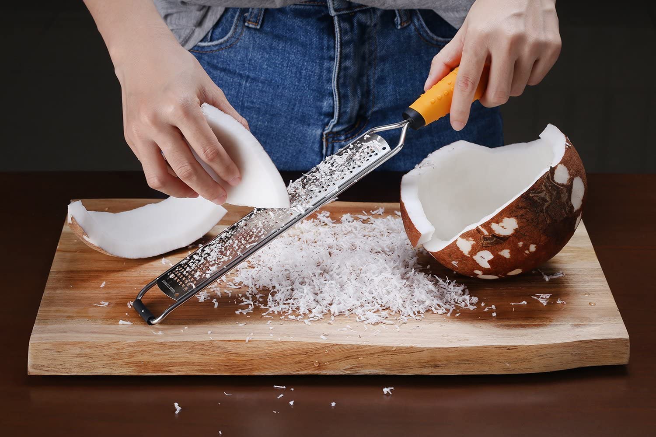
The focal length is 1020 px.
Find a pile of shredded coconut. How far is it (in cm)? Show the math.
Location: (344, 274)
Edges: (218, 281), (476, 299)
Size in the image = sqrt((476 - 218)^2 + (299 - 281)^2) = 259 px
True size: about 16.7 cm
Distance = focal length * true size / size in the image = 1020 * 16.7 / 259 = 65.8 cm
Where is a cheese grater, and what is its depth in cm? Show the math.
Location: (298, 210)
Edges: (137, 312), (481, 84)
Size in the image = sqrt((481 - 137)^2 + (312 - 84)^2) = 413 px
True size: about 25.9 cm
Distance = focal length * true size / size in the image = 1020 * 25.9 / 413 = 64.0 cm
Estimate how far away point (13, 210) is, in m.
0.763
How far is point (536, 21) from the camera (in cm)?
61.6
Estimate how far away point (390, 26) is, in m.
0.730
